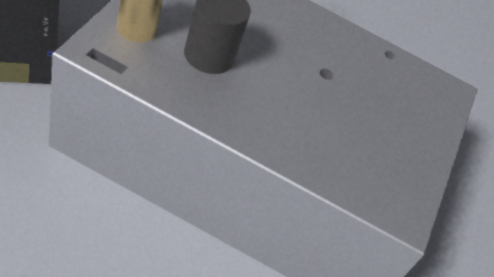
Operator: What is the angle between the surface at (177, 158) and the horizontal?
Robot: around 90 degrees
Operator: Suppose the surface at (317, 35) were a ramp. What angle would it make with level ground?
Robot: around 0 degrees
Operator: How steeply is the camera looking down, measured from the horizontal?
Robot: around 49 degrees
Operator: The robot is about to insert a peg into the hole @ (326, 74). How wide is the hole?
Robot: around 0.6 cm
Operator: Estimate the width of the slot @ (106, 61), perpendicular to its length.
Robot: around 0.4 cm
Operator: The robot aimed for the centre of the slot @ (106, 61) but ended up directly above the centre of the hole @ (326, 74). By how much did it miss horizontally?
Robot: around 8.2 cm
